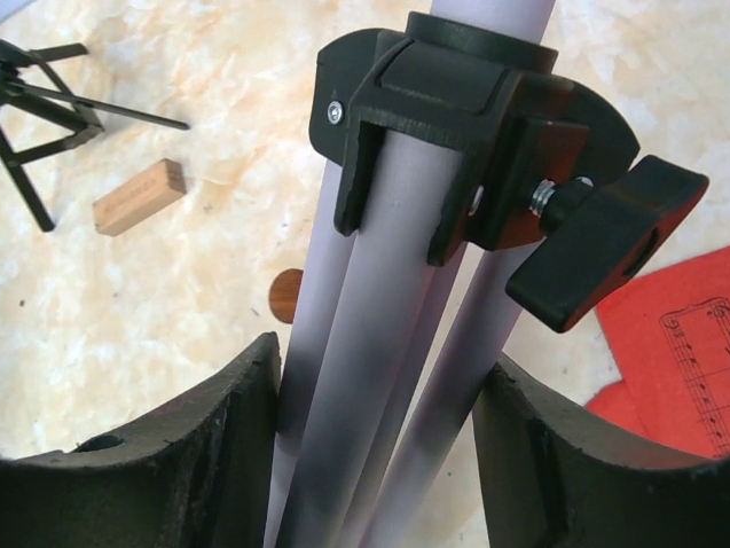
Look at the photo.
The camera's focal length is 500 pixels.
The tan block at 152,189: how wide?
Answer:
2.8cm
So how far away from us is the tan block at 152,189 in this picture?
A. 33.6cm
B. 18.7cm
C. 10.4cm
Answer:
A
